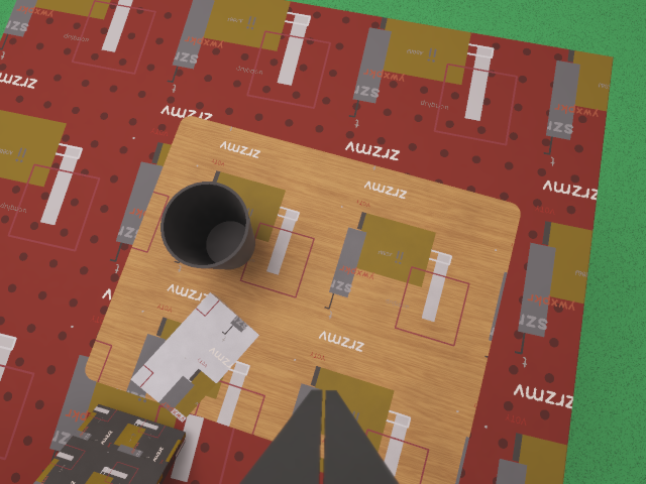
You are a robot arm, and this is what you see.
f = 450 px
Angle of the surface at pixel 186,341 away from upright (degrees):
75 deg
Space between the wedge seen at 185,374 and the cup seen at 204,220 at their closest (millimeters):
28 mm
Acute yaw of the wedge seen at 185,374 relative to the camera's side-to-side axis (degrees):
49 deg
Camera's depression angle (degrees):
78 deg
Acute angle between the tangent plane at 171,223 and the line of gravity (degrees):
7 deg
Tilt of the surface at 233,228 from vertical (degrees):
89 deg
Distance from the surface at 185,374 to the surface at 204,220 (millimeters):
176 mm
